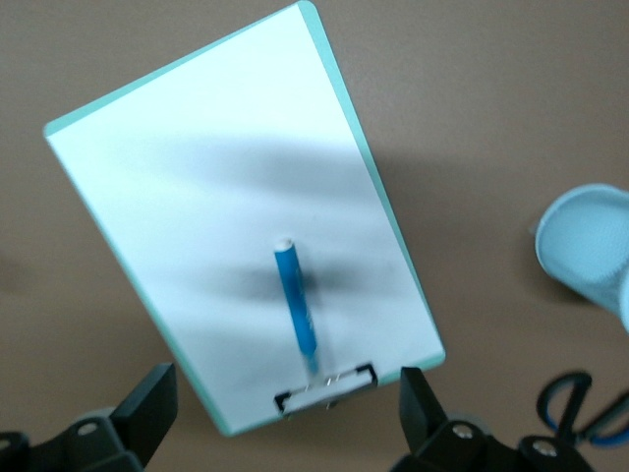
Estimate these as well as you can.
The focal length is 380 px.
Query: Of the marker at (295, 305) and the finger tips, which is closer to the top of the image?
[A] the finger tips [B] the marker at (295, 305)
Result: B
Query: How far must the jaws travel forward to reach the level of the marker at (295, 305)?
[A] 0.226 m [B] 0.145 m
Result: B
